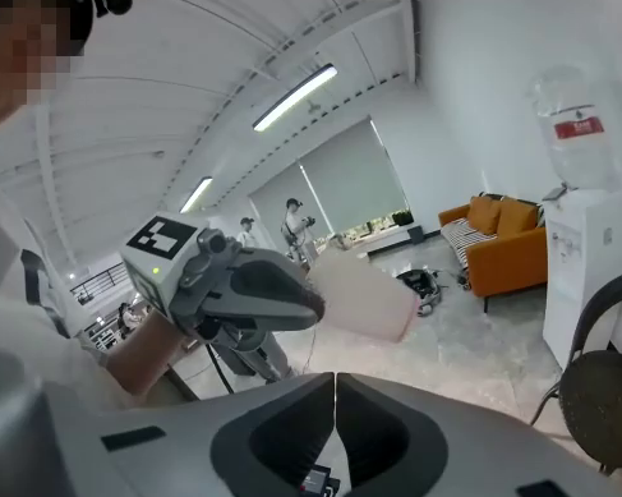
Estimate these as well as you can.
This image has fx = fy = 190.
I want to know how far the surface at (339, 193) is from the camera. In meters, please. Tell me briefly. Roughly 4.0 m from the viewpoint.
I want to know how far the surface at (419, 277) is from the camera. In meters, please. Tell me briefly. Roughly 1.8 m from the viewpoint.
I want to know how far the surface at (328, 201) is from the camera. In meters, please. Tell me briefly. Roughly 4.2 m from the viewpoint.
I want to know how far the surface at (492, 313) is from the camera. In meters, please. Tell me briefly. Roughly 1.0 m from the viewpoint.
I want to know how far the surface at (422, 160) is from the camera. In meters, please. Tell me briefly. Roughly 2.9 m from the viewpoint.
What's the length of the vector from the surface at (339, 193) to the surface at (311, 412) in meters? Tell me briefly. 4.2 m or so.
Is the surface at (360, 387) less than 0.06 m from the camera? no
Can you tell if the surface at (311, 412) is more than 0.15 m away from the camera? no
